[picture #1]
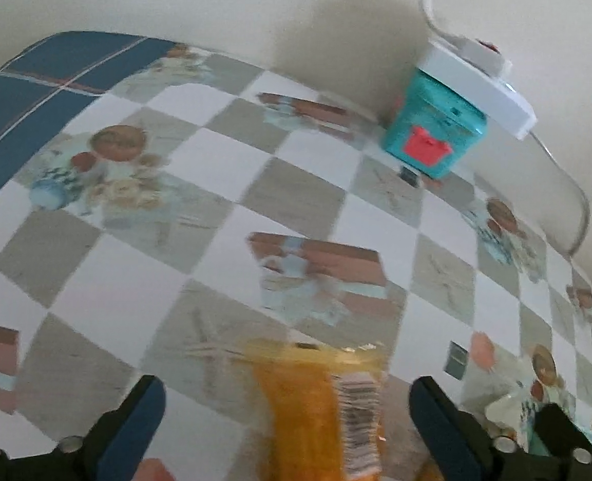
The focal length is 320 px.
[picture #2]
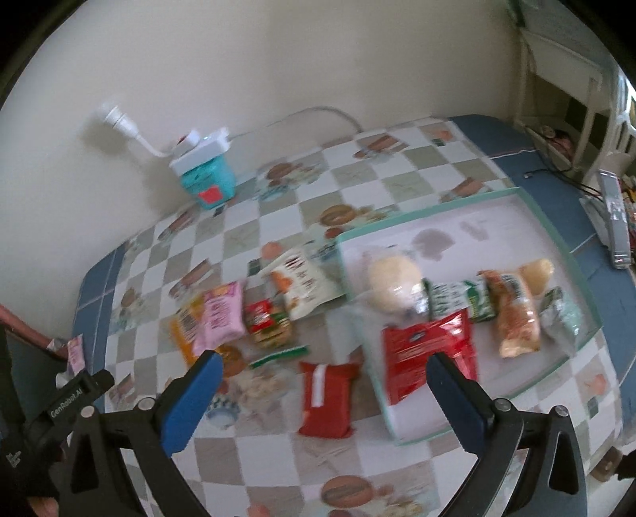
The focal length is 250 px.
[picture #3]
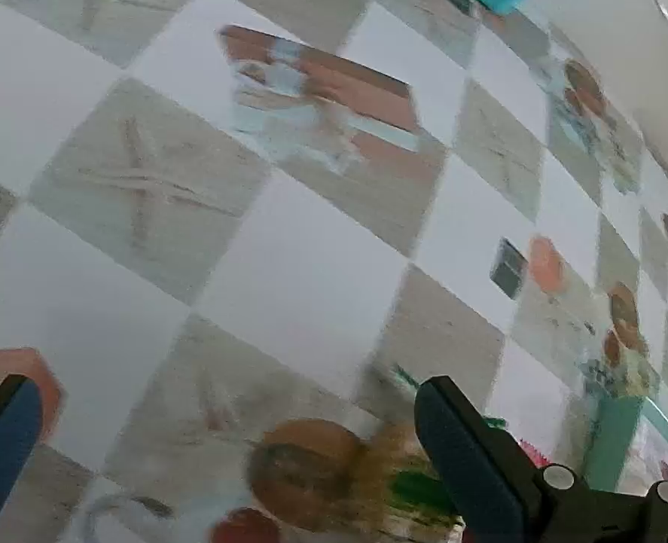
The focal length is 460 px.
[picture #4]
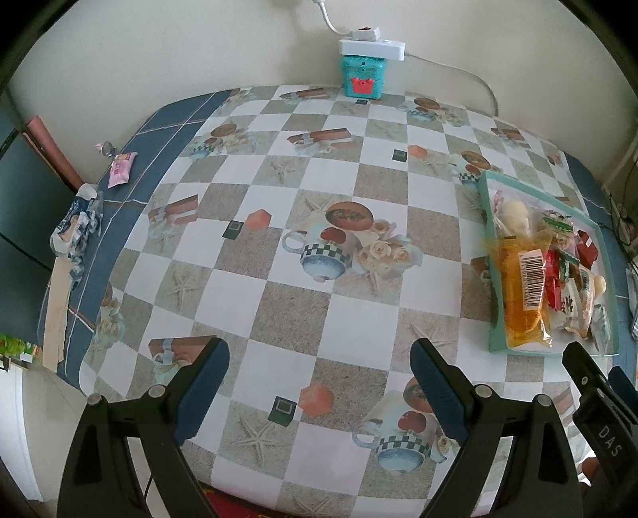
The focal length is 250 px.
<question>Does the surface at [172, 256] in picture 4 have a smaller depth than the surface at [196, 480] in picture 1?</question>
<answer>nope</answer>
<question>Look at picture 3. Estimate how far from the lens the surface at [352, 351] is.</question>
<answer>roughly 16.8 centimeters</answer>
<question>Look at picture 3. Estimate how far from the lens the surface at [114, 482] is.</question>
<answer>roughly 12.0 centimeters</answer>
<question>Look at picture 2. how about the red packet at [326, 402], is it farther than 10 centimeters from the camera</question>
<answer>yep</answer>
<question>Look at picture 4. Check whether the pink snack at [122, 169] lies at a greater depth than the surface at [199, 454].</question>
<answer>yep</answer>
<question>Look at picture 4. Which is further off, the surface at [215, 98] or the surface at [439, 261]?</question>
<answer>the surface at [215, 98]</answer>
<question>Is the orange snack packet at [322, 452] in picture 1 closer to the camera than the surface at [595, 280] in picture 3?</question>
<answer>yep</answer>
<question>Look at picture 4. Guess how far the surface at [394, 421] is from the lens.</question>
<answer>roughly 18.0 centimeters</answer>
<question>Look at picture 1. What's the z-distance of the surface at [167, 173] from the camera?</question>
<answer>roughly 21.2 centimeters</answer>
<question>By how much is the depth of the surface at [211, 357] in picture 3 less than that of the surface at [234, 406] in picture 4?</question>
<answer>5.2 centimeters</answer>
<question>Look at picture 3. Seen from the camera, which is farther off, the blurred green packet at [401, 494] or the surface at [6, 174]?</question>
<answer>the blurred green packet at [401, 494]</answer>
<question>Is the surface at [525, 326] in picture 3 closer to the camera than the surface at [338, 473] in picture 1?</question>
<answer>nope</answer>
